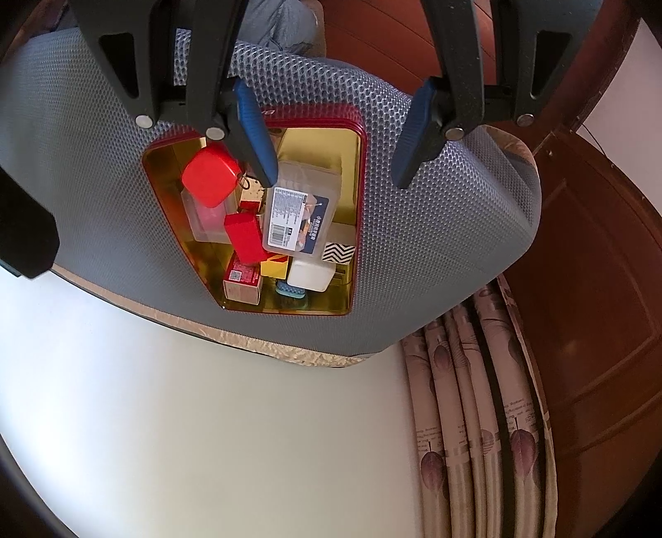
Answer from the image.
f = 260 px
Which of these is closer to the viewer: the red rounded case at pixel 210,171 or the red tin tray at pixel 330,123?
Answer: red tin tray
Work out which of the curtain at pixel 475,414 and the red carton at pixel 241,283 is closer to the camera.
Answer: red carton
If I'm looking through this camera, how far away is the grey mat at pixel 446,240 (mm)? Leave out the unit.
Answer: 290
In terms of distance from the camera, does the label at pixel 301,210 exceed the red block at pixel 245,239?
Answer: No.
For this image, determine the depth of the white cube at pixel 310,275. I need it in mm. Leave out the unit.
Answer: 287
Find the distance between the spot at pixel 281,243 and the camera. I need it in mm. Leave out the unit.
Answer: 241
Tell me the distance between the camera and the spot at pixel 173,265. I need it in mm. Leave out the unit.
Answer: 333
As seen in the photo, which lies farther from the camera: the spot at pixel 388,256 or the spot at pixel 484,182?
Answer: spot at pixel 388,256
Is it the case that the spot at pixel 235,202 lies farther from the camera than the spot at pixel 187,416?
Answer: No.
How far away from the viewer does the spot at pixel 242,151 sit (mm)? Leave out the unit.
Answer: 84
